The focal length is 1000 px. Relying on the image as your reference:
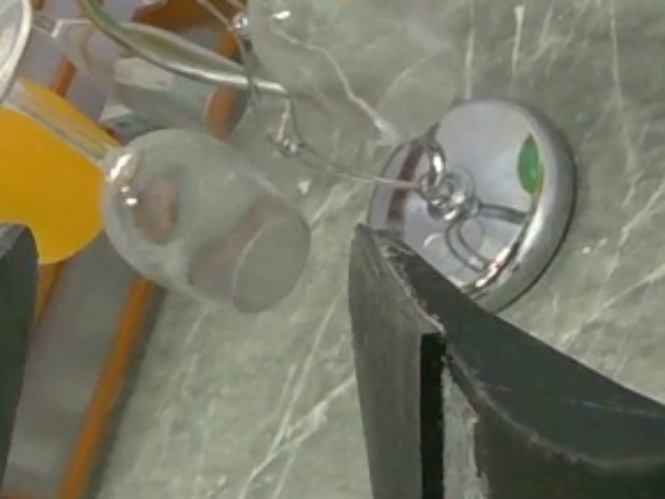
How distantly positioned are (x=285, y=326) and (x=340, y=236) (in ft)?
0.244

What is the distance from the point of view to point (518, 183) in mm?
600

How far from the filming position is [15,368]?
0.134m

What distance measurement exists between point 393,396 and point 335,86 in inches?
12.67

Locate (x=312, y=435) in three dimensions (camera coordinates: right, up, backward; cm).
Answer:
(-1.5, -11.7, -66.2)

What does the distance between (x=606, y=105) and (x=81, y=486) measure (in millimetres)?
494

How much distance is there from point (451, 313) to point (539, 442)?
0.037 metres

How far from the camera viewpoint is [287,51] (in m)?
0.414

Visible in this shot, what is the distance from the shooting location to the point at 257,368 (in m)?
0.724

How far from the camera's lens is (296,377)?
0.691 m

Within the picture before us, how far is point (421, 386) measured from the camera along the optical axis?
0.094 meters

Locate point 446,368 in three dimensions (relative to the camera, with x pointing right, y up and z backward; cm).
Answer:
(1.0, -1.0, -9.3)

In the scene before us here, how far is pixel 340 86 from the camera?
42.0 centimetres

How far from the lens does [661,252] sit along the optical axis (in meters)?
0.536
